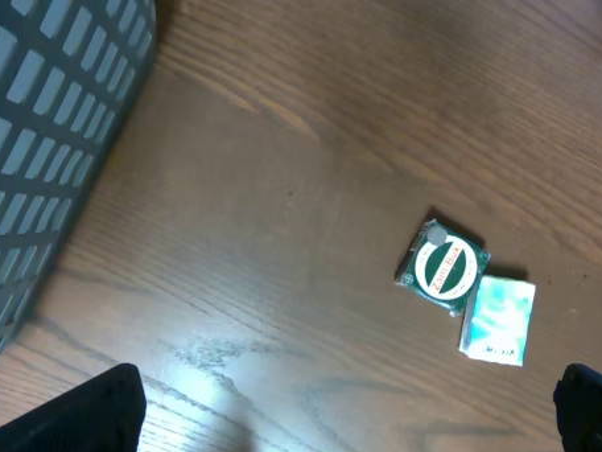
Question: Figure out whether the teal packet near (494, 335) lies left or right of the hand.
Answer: From what I can see, right.

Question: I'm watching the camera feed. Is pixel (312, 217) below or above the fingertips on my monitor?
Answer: In the frame, pixel (312, 217) is above the fingertips.

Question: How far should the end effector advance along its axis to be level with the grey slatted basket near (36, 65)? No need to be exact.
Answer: Roughly 16 cm ahead of the tips.

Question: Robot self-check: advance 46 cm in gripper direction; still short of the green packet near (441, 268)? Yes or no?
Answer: No.

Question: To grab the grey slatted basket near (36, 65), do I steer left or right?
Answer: Left, I think.

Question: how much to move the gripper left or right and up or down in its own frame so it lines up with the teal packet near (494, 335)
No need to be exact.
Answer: In the gripper's own frame, pointing the fingers straight at the teal packet near (494, 335) calls for a shift of 13 cm to the right and 17 cm down.

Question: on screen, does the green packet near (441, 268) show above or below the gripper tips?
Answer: The green packet near (441, 268) appears above the gripper tips in the camera image.

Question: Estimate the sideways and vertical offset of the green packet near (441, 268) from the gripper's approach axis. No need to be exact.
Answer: You'd move 8 cm to the right and 12 cm down.

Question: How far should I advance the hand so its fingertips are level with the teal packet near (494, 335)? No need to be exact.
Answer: 23 cm forward.

